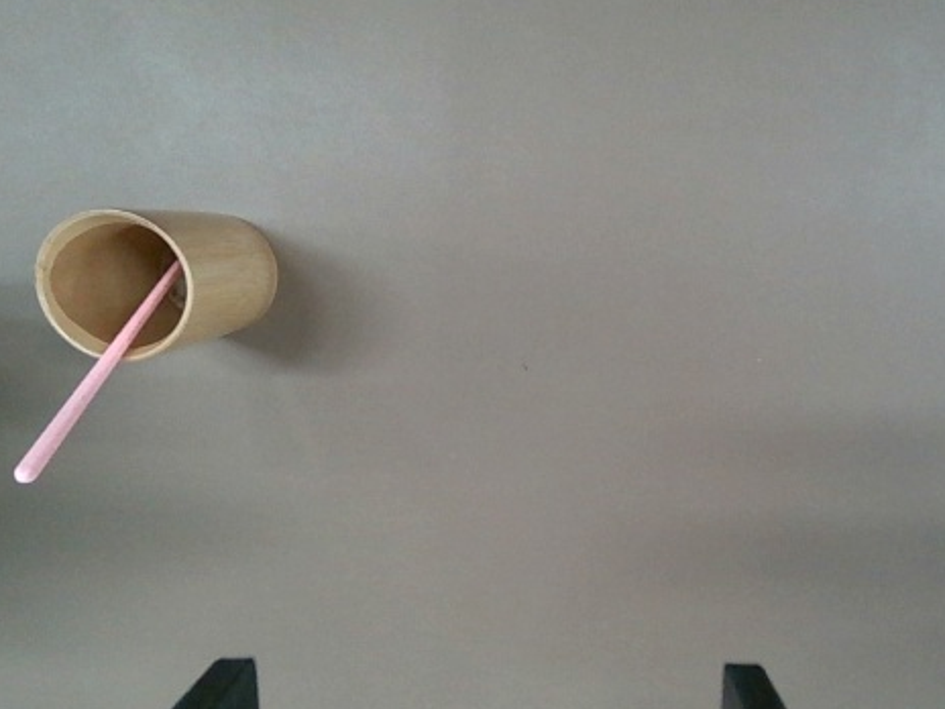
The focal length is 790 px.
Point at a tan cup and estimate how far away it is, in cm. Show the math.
Pixel: (100, 259)
Edge pixels: (37, 285), (275, 285)
Size in the image = 275 − 37 = 238 px
Actual size ≈ 13.9 cm
Depth = focal length × actual size ÷ size in the image = 790 × 13.9 ÷ 238 = 46.1 cm
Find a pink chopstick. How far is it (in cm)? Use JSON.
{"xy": [49, 441], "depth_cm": 36.1}
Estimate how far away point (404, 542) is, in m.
0.566
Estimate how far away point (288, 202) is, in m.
0.518
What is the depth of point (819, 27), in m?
0.489
